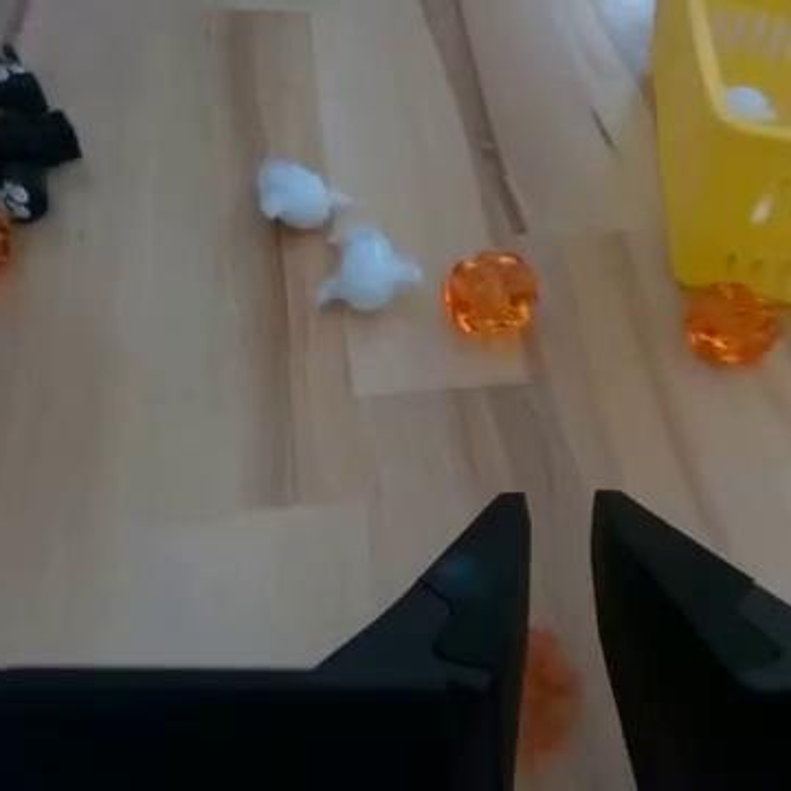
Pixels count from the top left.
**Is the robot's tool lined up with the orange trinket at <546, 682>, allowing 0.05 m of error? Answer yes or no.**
Yes

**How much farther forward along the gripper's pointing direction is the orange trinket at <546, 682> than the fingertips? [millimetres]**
Roughly 8 mm ahead of the tips.

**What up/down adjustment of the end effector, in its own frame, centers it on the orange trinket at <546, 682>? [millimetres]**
It's 39 mm down in the gripper's frame.

